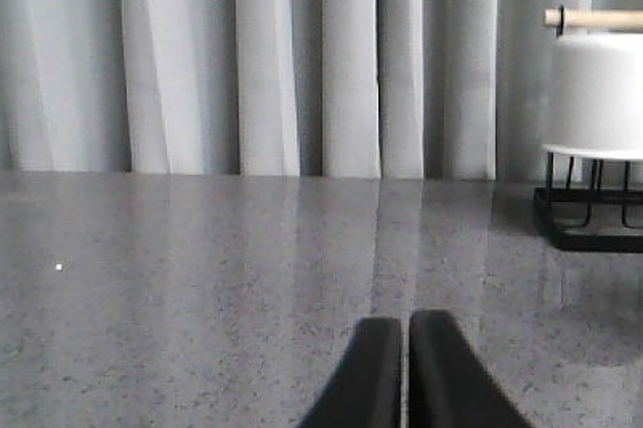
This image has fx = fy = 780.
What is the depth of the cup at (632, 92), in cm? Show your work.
Actual size ≈ 8.7 cm
Opposite edges: (632, 34), (632, 159)
Apparent size = 159 − 34 = 125 px
Depth = focal length × actual size ÷ apparent size = 780 × 8.7 ÷ 125 = 54.3 cm
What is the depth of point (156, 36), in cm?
73.9
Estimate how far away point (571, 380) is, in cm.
40.6
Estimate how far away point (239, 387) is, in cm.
39.3
